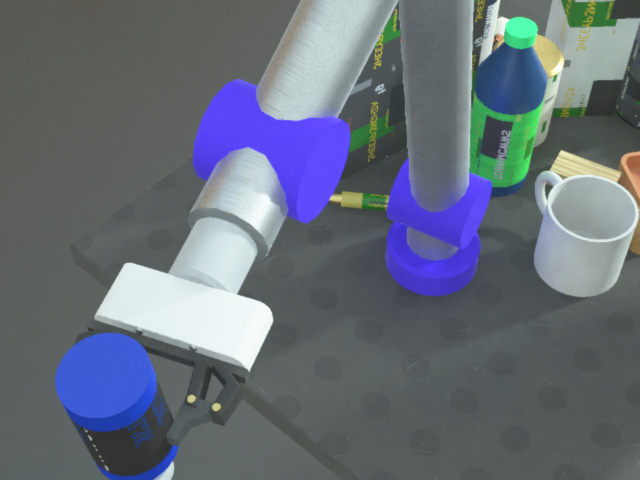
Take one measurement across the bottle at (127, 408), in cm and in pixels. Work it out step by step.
Real span ≈ 4.7 cm
Endpoints: (77, 429), (163, 394)
Span in the image = √((163 − 77)² + (429 − 394)²) = 93 px
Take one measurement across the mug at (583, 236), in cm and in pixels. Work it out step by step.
Real span ≈ 11.8 cm
Endpoints: (578, 296), (589, 175)
Span in the image = √((589 − 578)² + (296 − 175)²) = 121 px
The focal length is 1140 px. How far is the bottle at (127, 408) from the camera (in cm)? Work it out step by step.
Depth = focal length × real span ÷ span in the image = 1140 × 4.7 ÷ 93 = 57.6 cm
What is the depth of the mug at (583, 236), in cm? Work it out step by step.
Depth = focal length × real span ÷ span in the image = 1140 × 11.8 ÷ 121 = 111.2 cm
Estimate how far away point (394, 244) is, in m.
1.11
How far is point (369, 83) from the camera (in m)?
1.13
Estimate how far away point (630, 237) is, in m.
1.07
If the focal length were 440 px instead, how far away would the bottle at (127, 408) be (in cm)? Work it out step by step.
Depth = focal length × real span ÷ span in the image = 440 × 4.7 ÷ 93 = 22.2 cm
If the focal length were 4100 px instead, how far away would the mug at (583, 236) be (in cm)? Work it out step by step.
Depth = focal length × real span ÷ span in the image = 4100 × 11.8 ÷ 121 = 399.8 cm
